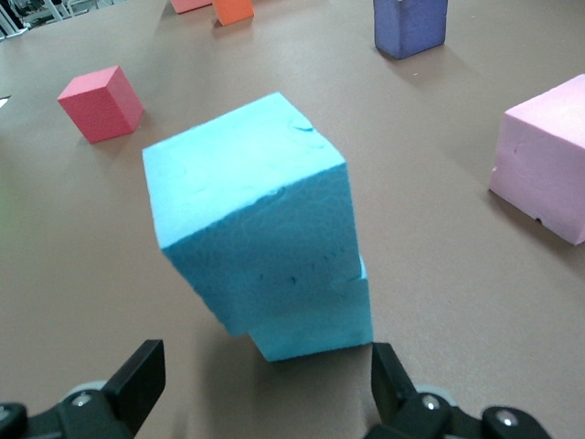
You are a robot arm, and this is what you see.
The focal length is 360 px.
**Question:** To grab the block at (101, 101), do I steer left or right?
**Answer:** Left

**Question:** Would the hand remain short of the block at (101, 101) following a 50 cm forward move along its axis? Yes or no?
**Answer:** No

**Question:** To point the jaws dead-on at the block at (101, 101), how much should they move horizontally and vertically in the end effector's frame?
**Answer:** Left by 20.7 cm, up by 16.8 cm

